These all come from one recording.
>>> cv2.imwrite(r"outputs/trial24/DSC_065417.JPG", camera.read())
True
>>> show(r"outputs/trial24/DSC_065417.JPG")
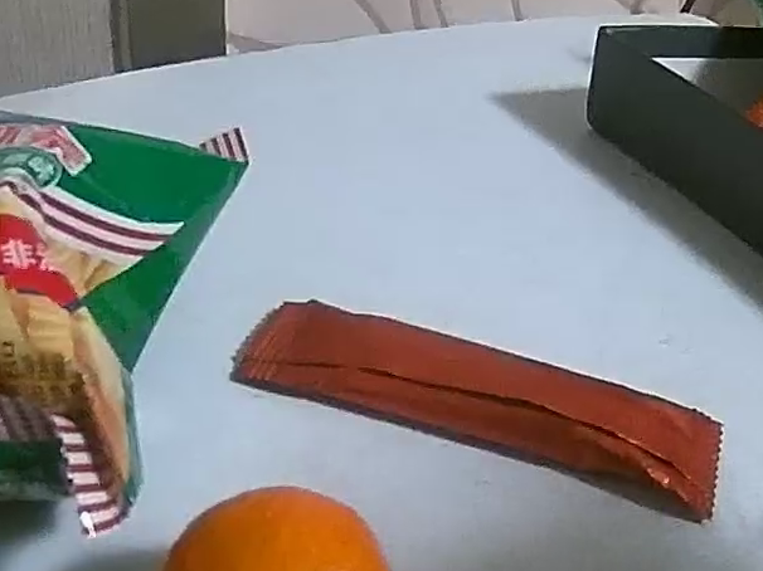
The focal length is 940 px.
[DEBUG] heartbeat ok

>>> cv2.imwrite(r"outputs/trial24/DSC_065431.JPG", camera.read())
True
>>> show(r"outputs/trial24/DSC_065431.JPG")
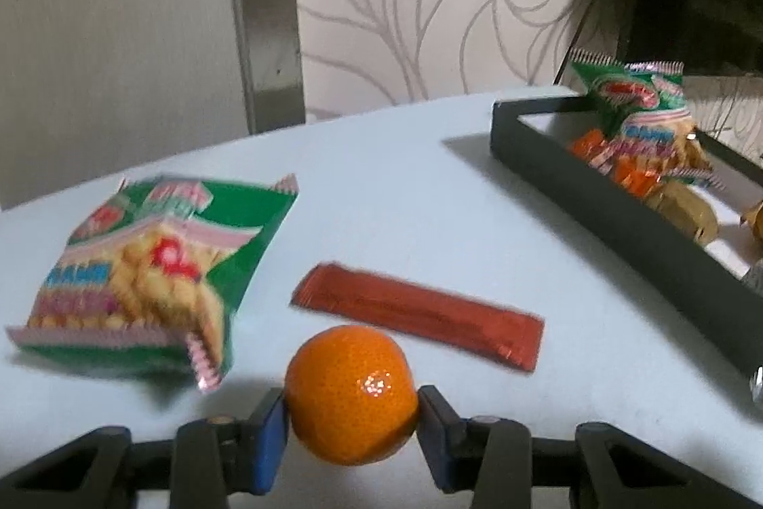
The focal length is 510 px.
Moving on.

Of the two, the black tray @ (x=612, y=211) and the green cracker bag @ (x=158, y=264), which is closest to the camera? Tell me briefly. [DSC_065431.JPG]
The green cracker bag.
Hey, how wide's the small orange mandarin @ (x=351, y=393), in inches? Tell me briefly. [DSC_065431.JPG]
1.4 inches or so.
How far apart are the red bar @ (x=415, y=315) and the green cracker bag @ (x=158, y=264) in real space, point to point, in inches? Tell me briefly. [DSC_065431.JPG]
It comes to 4.5 inches.
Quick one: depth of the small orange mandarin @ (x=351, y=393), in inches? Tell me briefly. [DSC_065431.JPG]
That's 4.9 inches.
